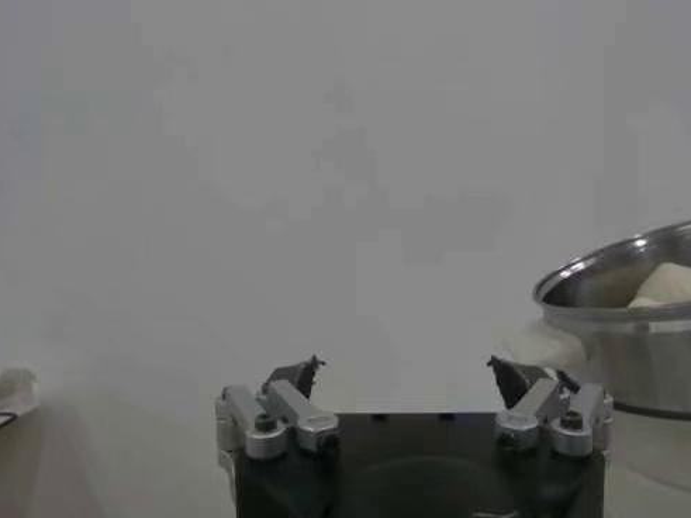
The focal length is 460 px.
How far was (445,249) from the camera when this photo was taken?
656 millimetres

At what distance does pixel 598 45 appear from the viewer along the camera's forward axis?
0.630 meters

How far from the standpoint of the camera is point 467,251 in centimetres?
65.5

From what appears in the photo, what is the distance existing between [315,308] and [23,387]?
400 millimetres

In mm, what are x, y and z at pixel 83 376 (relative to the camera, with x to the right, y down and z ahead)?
(-369, 166, 680)

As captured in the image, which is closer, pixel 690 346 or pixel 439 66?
pixel 690 346

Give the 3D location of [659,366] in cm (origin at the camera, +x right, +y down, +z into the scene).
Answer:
(19.4, 6.6, 27.0)

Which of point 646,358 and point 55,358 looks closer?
point 646,358

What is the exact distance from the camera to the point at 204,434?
68.6cm

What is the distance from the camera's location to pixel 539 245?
65.1 centimetres

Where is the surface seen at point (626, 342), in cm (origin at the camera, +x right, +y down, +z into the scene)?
(18.1, 5.4, 28.2)

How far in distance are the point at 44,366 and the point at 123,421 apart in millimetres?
132

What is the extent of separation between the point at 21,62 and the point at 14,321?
0.349 meters

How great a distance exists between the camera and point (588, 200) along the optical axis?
2.113ft

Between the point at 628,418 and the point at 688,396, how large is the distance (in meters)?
0.047

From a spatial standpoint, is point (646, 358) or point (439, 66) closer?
point (646, 358)

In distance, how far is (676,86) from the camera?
629mm

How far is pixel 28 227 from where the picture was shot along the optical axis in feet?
2.173

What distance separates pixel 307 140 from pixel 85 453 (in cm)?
55.2

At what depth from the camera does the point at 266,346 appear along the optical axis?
2.207 feet

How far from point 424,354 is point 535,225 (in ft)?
0.805
